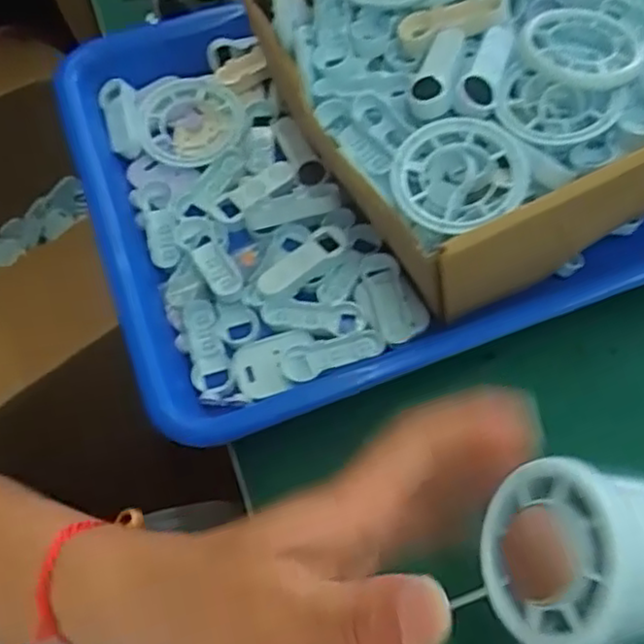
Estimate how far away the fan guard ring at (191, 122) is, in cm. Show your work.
Opposite edges: (137, 122), (246, 122)
Actual span: about 6.1 cm
Span in pixels = 246 - 137 = 109 px
Focal length: about 670 px
Distance = focal length * actual span / span in pixels = 670 * 6.1 / 109 = 37.5 cm
